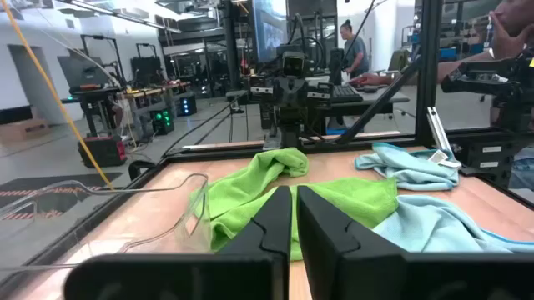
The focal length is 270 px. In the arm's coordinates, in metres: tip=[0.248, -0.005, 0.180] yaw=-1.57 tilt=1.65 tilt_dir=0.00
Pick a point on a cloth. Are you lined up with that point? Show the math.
Cloth: pixel (373, 192)
Where the gripper would land, going straight down: below the image
Gap right in the image ≈ 0.165 m
Gap up in the image ≈ 0.361 m
Image right, in the arm's axes = (cos(yaw), sin(yaw)) = (cos(-1.57), sin(-1.57)) = (0.001, -1.000)
Image up, in the arm's axes = (-sin(yaw), cos(yaw)) = (1.000, 0.001)
Move = gap right × image right + gap up × image up = 0.165 × (0.001, -1.000) + 0.361 × (1.000, 0.001) = (0.361, -0.165) m
New position = tip + move = (0.248, -0.005) + (0.361, -0.165) = (0.609, -0.170) m
Distance to move = √(0.361² + (-0.165)²) = 0.397 m
Lined up (within 0.02 m)? 0.397 ≥ 0.02, so no
